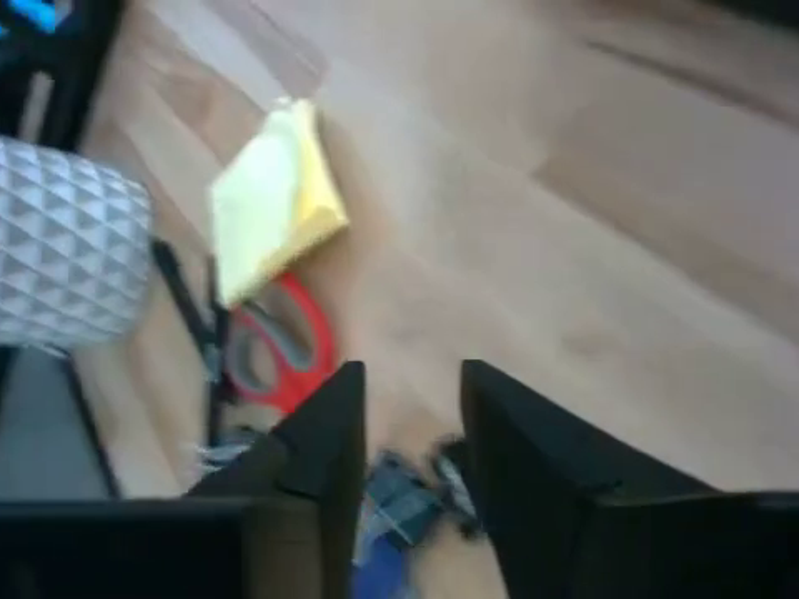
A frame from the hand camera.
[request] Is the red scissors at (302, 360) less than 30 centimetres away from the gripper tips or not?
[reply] yes
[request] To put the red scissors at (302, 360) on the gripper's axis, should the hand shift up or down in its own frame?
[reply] down
